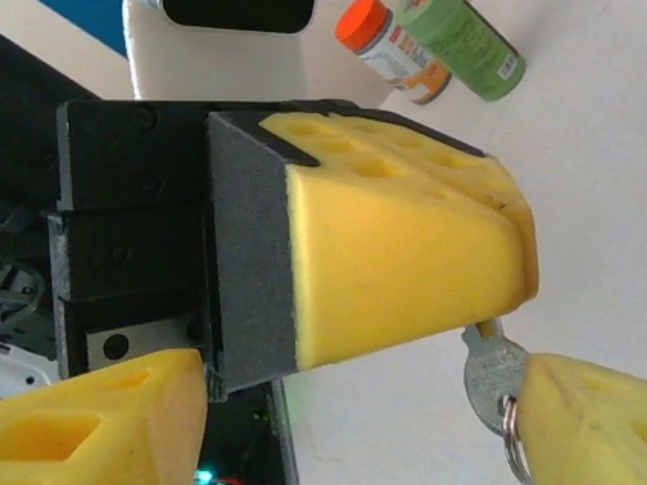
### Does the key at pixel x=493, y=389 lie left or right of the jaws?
Right.

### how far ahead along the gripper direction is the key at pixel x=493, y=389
~0.007 m.

